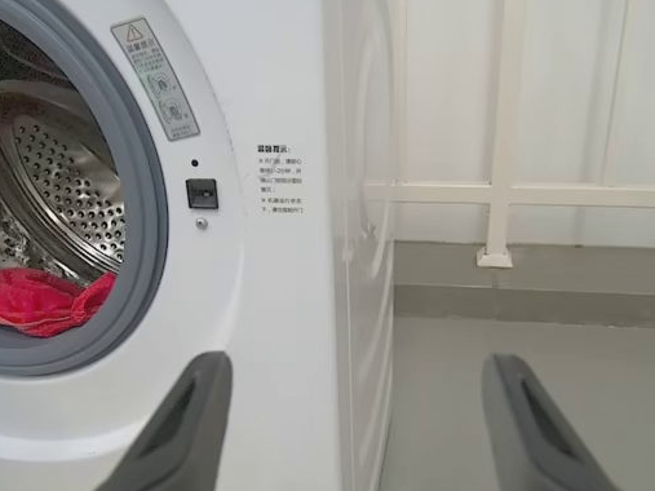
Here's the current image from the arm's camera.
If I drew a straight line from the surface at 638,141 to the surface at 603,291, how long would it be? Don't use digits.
three hundred fifty-four millimetres

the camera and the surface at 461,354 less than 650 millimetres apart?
no

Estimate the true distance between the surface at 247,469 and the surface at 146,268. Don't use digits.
one hundred ninety-one millimetres

